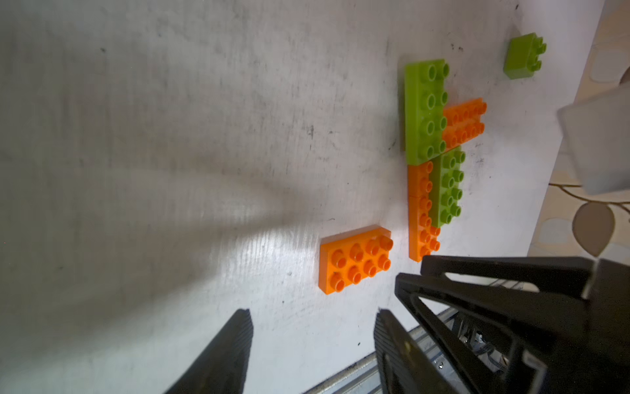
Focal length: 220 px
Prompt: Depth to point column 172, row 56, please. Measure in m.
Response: about 0.085 m

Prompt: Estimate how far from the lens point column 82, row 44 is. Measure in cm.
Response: about 7.2 cm

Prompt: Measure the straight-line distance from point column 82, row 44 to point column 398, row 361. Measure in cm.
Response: about 14.1 cm

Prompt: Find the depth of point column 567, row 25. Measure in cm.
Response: about 32.7 cm

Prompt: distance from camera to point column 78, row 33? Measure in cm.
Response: about 7.1 cm

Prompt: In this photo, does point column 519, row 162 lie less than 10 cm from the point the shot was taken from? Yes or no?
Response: no

